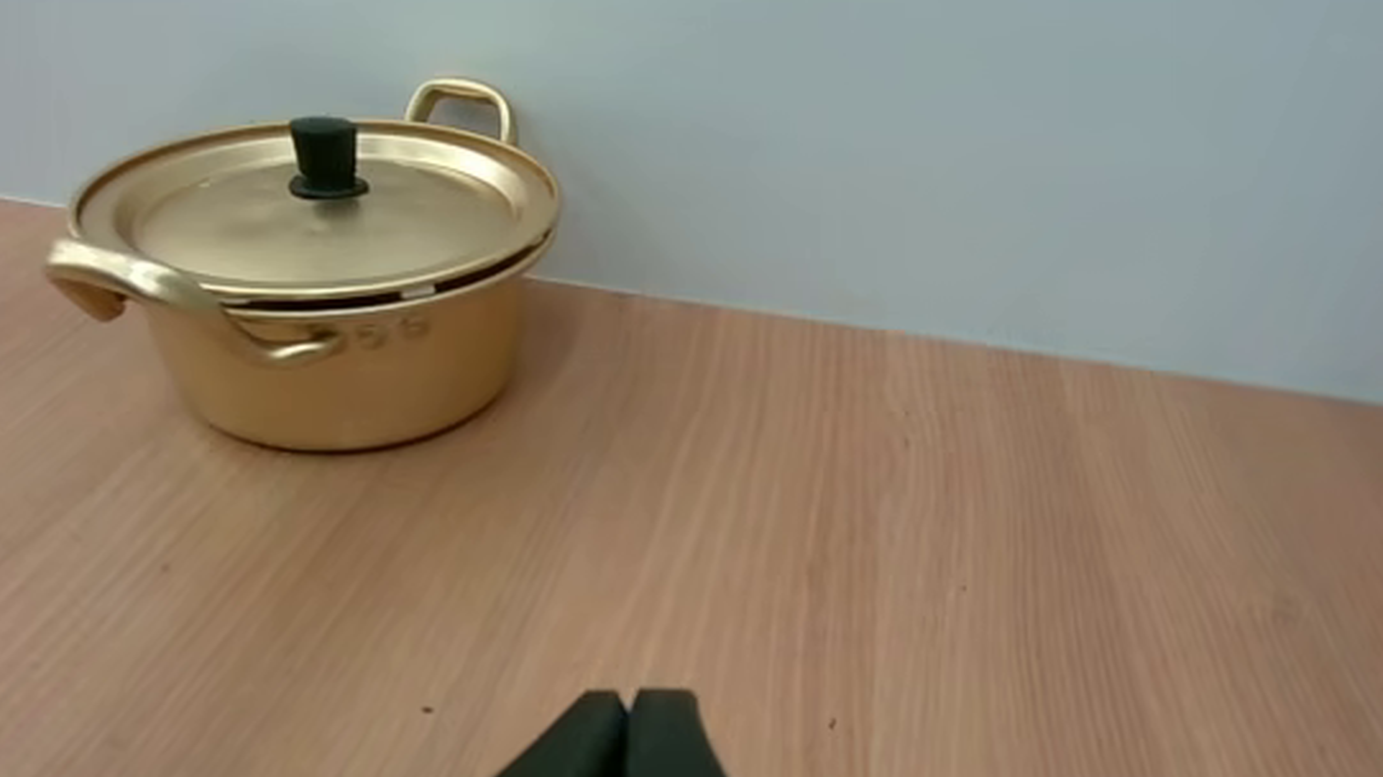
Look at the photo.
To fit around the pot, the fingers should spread 14 cm.
